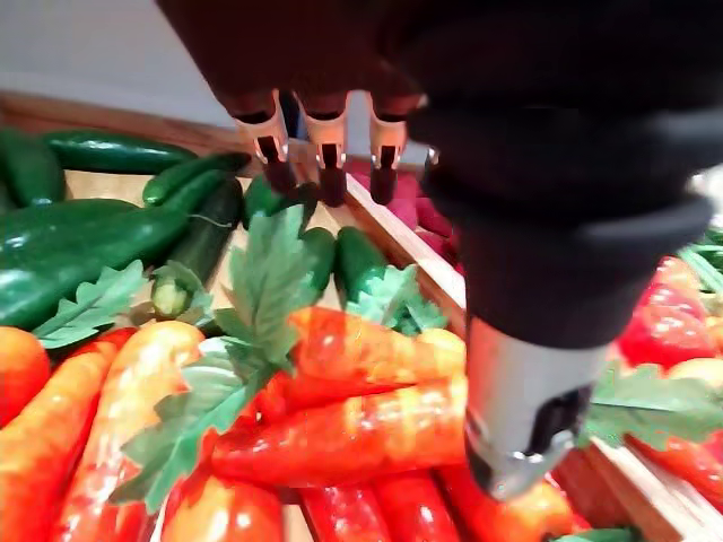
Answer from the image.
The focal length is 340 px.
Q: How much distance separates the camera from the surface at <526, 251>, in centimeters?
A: about 5 centimeters
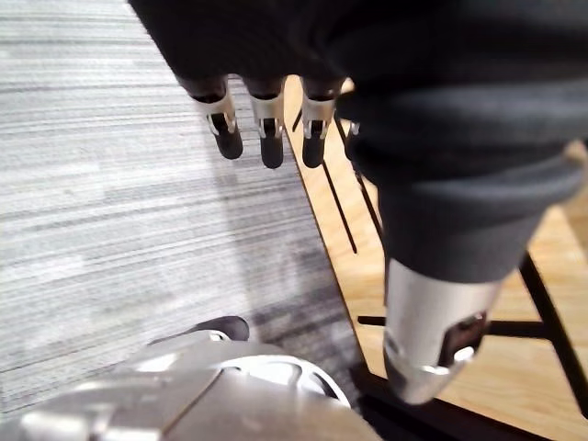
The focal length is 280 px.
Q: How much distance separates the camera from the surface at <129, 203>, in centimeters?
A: about 56 centimeters
